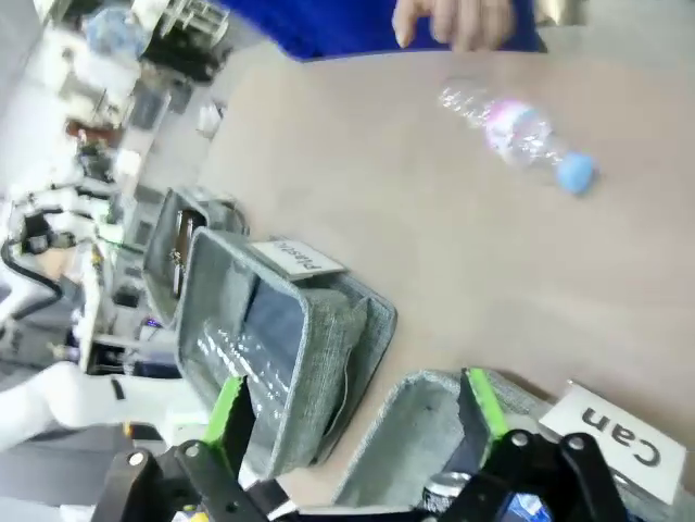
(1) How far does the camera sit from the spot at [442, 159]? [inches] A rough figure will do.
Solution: 16 inches
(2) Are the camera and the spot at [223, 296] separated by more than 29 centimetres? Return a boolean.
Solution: true
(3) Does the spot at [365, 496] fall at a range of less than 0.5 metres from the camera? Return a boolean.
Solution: true
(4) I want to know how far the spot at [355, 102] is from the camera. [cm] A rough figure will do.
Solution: 52 centimetres
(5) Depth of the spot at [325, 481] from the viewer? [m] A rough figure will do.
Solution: 0.41 metres
